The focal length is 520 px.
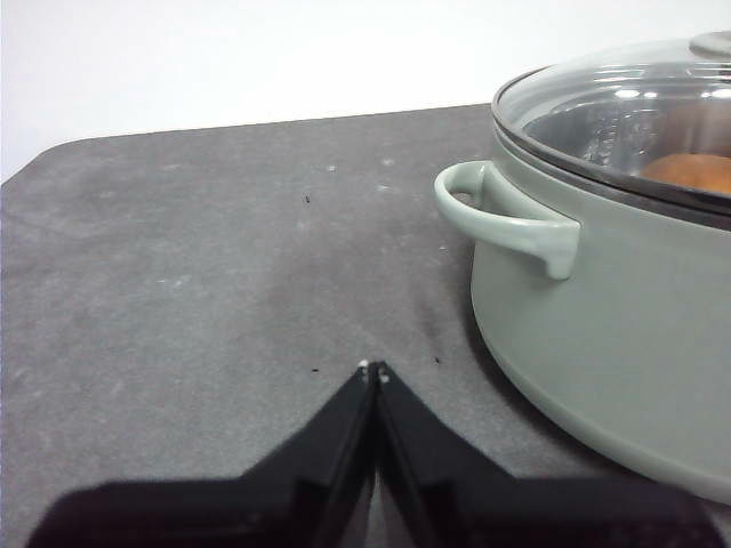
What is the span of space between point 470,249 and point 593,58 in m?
0.160

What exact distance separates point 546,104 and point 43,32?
0.655m

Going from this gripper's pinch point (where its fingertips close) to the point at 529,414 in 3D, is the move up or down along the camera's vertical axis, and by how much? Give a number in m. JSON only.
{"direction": "down", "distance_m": 0.047}

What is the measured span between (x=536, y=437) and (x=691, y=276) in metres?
0.125

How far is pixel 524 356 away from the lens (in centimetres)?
24.5

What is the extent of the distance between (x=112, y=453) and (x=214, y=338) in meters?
0.094

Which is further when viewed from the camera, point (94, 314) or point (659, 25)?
point (659, 25)

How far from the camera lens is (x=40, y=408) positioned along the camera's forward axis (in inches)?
11.62

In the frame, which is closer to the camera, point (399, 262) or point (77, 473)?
point (77, 473)

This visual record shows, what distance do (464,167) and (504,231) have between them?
0.194ft

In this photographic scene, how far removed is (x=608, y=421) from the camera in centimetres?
21.4

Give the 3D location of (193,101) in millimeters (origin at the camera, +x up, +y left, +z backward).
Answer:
(241, 250, -720)

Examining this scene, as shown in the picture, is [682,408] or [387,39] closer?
[682,408]

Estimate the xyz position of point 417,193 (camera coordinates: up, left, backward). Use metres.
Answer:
(0.081, -0.043, -0.514)

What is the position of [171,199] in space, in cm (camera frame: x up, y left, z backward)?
(7.7, 20.6, -53.1)

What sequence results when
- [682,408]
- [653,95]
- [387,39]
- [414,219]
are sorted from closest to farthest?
[682,408], [653,95], [414,219], [387,39]

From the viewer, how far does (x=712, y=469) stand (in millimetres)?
187

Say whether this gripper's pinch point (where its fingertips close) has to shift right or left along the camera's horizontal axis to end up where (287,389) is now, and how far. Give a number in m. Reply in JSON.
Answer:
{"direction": "left", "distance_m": 0.050}

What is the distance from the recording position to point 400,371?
1.003 feet

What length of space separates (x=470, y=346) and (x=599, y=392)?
0.373 ft

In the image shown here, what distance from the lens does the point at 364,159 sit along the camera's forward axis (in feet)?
1.974

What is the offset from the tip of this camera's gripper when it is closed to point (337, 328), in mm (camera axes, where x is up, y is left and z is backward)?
(-8, 24, -209)

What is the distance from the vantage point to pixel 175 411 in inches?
11.32

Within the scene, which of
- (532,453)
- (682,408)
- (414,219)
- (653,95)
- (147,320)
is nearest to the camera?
(682,408)

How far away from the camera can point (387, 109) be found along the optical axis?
76.8cm

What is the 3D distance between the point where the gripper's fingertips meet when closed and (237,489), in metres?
0.078

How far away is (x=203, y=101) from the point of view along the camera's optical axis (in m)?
0.722
